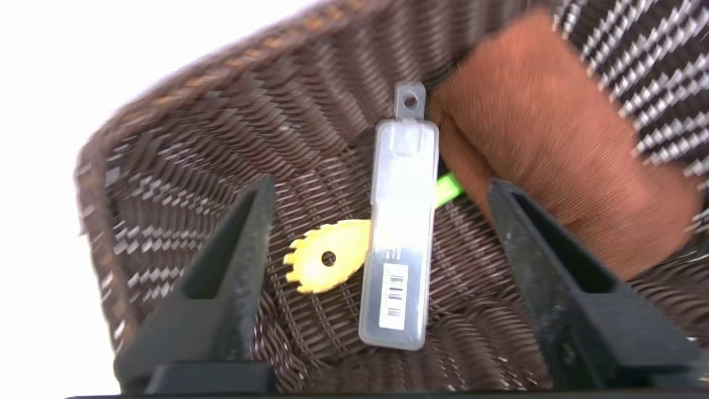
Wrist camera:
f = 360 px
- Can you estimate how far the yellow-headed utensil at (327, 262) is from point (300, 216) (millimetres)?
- Approximately 40 millimetres.
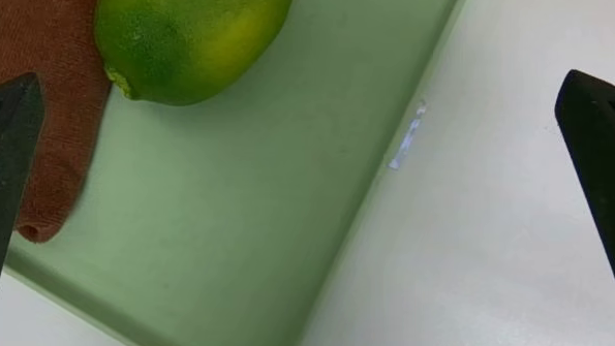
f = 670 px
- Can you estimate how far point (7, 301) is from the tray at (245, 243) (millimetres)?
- Approximately 110 millimetres.
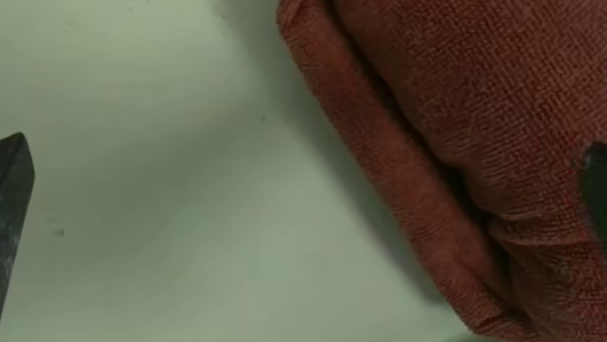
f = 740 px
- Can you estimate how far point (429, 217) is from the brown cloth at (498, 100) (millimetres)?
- Approximately 45 millimetres.
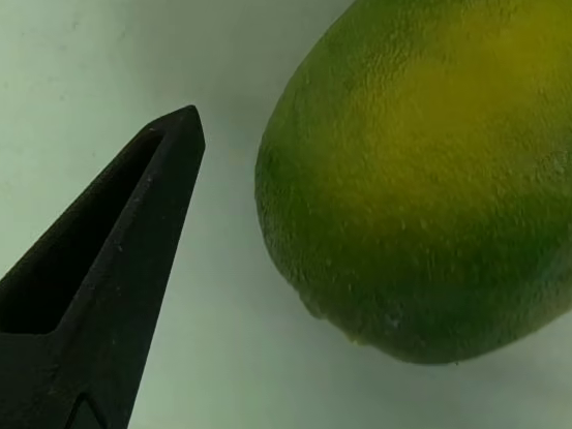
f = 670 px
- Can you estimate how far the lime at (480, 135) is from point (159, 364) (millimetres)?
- Approximately 129 millimetres.
